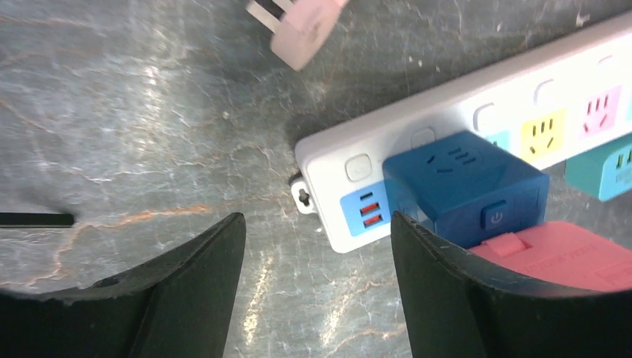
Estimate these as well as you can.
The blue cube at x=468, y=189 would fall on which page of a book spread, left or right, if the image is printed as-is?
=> Right.
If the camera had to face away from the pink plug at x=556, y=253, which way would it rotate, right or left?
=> Left.
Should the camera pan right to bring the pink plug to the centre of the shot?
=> Yes.
